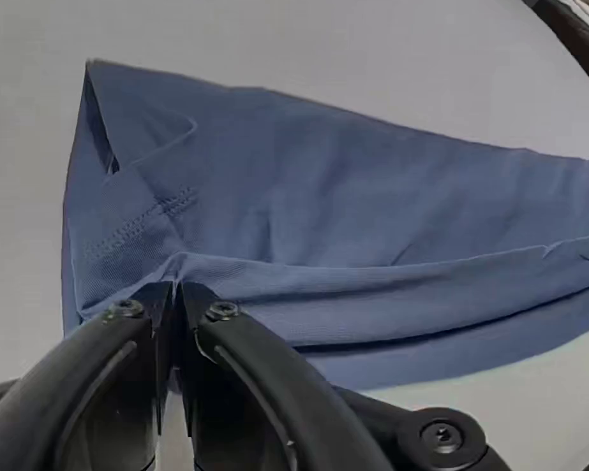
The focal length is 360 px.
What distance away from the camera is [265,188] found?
18.2 centimetres

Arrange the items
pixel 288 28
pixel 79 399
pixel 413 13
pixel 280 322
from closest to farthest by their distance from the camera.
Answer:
1. pixel 79 399
2. pixel 280 322
3. pixel 288 28
4. pixel 413 13

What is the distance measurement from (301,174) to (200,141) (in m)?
0.057

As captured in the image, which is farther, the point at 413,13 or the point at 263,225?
the point at 413,13

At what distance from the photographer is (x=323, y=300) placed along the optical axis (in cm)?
16.7

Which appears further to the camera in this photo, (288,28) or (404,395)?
(288,28)

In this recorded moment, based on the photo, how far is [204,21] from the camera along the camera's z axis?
0.229 m

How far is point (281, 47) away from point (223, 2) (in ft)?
0.224

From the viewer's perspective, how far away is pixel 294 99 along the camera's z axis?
0.722 feet

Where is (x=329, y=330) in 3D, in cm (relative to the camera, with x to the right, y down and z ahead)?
(1.7, 4.3, 16.4)

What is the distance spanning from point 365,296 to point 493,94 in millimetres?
308

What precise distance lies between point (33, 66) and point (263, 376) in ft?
0.695

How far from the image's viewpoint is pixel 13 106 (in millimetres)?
144

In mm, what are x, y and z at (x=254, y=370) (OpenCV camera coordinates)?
(-7, 29, 74)

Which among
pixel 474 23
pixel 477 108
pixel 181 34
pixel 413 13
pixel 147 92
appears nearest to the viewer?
pixel 147 92

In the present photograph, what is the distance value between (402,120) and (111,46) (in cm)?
21.6

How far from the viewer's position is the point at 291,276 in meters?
0.162

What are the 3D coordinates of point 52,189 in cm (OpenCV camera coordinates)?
(-11.0, -1.7, 14.1)

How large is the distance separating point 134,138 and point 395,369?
0.576 ft

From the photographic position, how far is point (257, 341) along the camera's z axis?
0.275 feet

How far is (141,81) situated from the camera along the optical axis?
0.184 meters

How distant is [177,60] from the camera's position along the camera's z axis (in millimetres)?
202

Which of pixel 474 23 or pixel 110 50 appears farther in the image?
pixel 474 23
